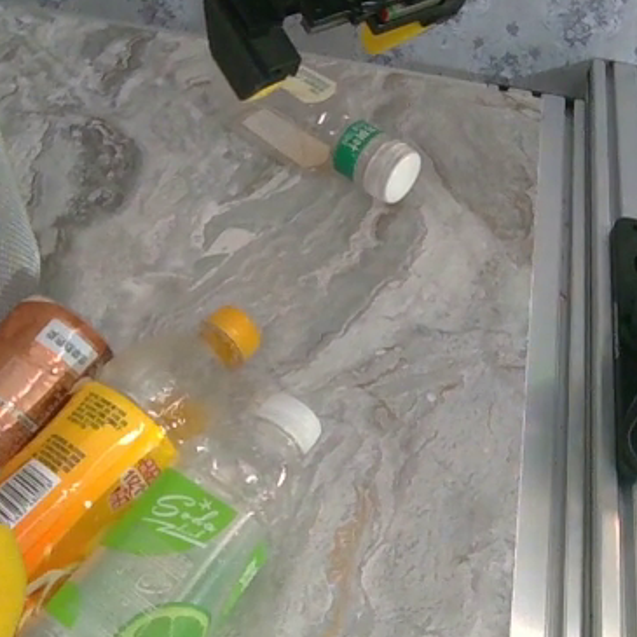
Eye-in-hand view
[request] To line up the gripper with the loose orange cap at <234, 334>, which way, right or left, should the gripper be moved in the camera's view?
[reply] left
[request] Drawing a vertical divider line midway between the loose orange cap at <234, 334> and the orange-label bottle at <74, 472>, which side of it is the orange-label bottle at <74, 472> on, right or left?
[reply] left
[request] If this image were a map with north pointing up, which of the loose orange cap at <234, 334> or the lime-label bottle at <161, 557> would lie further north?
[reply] the loose orange cap
